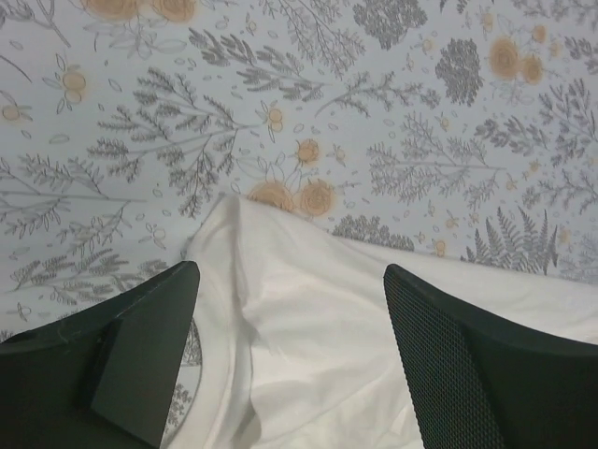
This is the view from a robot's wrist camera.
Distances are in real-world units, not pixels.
How far is the spot at (56,422) away from the spot at (208,348)? Spell it out. twenty-two centimetres
please estimate depth for the spot at (212,355)
Spell it out. twenty-eight centimetres
So how far away from us is the spot at (529,72) in this picture? Spell it out. thirty-eight centimetres
